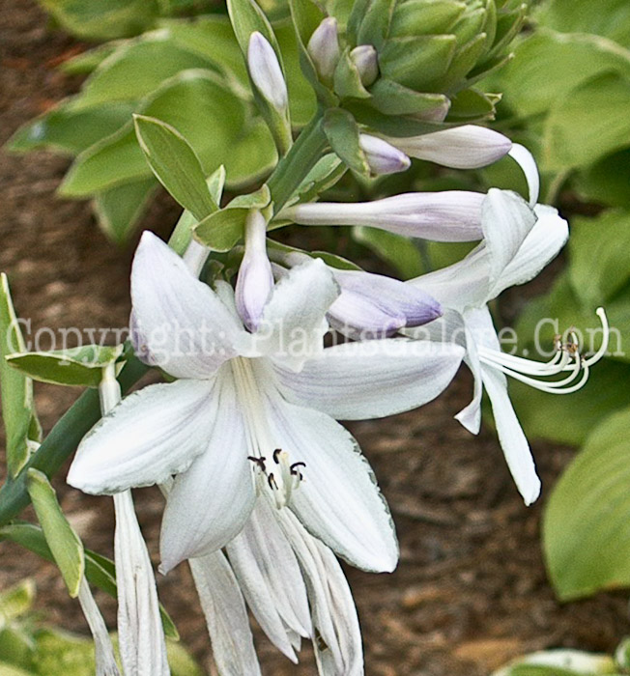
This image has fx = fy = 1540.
Say the depth of the unopened flower bud at (457,147). Reply in plain English.
The depth is 310 millimeters.
Say the depth of the white flower petal at (212,486). Reply in plain English.
The depth is 289 millimeters.
Say the depth of the white flower tube at (404,215). Reply in plain English.
The depth is 309 millimeters.
Say the depth of the white hosta flower at (256,412). Reply in plain English.
The depth is 303 millimeters.
Say the depth of the spot at (271,321). Reply in plain English.
The depth is 279 millimeters.
